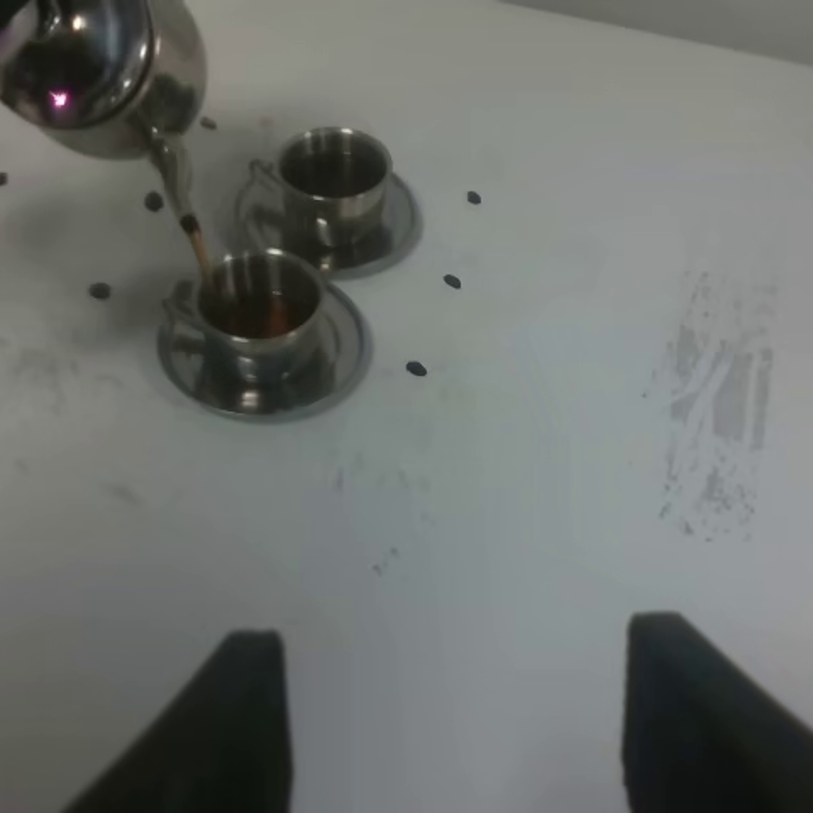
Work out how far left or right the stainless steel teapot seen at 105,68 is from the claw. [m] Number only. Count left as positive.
0.107
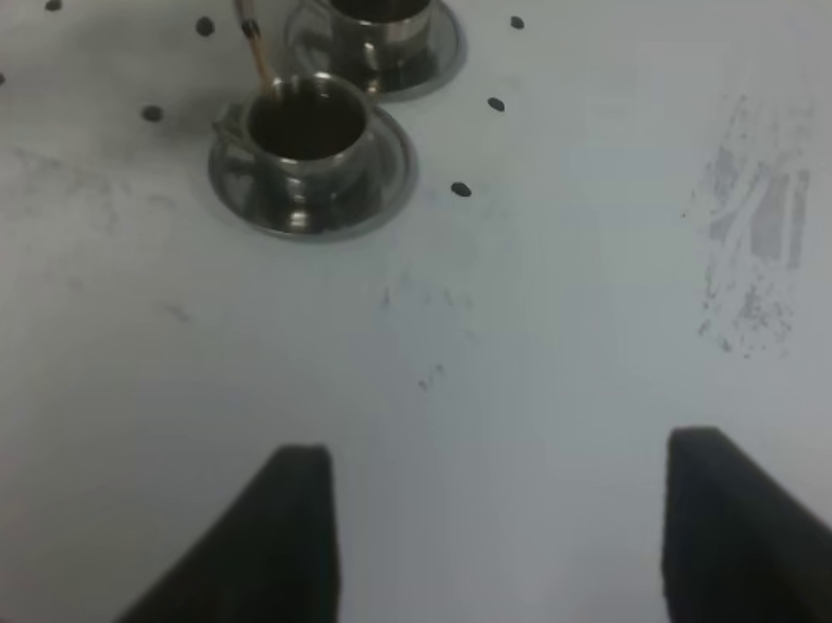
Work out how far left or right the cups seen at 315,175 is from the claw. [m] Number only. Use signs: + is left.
0.063
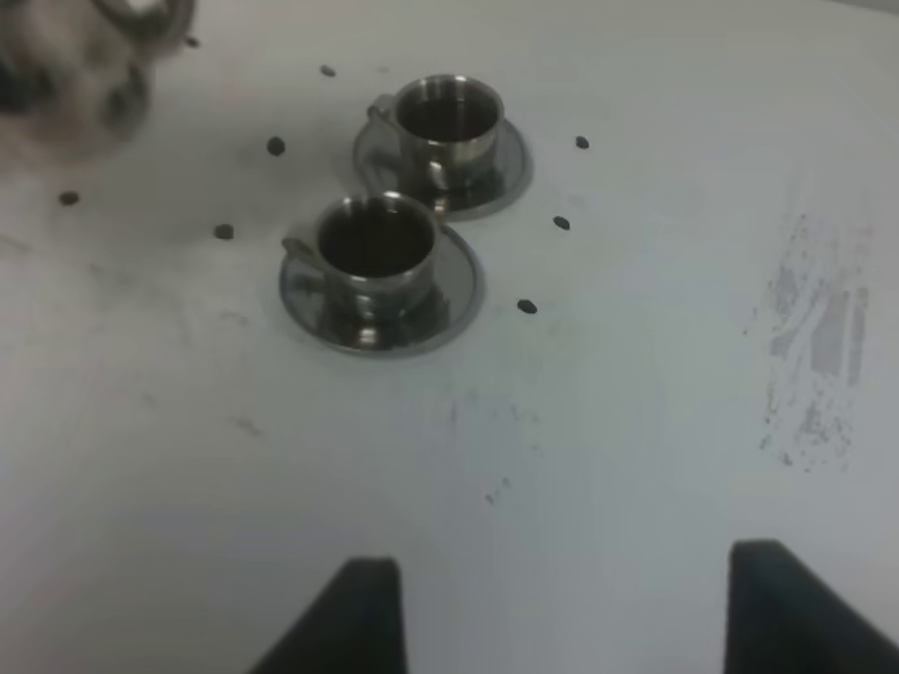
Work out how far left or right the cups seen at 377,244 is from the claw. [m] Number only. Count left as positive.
0.070
